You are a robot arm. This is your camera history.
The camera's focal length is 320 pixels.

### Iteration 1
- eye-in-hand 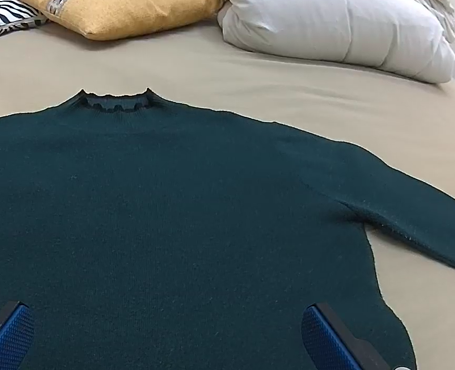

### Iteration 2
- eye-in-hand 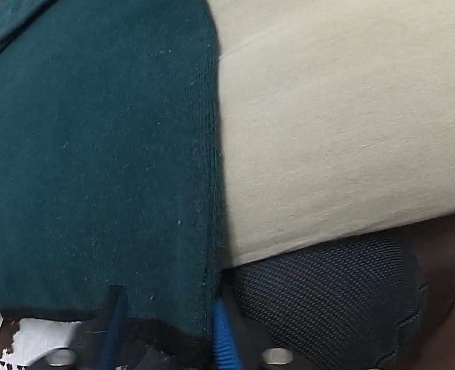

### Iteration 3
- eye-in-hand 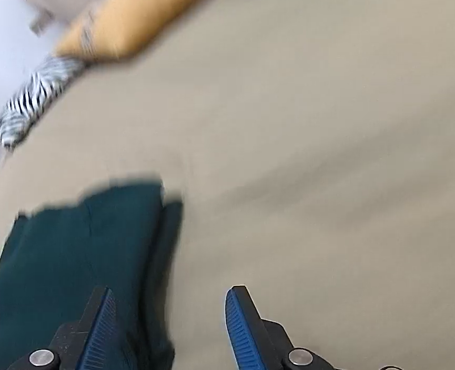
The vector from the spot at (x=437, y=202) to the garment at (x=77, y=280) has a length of 0.246m.
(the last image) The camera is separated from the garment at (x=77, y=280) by 0.216m.
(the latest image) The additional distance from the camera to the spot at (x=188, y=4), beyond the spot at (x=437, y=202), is 0.439m.
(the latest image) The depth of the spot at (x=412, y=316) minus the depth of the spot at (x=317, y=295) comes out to -0.031m.
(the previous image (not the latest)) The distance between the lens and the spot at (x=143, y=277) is 0.150m.
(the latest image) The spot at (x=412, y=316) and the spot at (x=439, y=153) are 0.098m apart.
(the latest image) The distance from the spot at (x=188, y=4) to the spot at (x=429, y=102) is 0.550m.
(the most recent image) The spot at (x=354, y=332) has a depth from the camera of 0.138m.
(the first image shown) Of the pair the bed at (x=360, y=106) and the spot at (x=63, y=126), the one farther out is the bed at (x=360, y=106).
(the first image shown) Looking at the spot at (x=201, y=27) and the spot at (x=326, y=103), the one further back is the spot at (x=201, y=27).
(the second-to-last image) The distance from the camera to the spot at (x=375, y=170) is 0.124m.
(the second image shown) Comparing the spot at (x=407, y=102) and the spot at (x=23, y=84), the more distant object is the spot at (x=23, y=84).
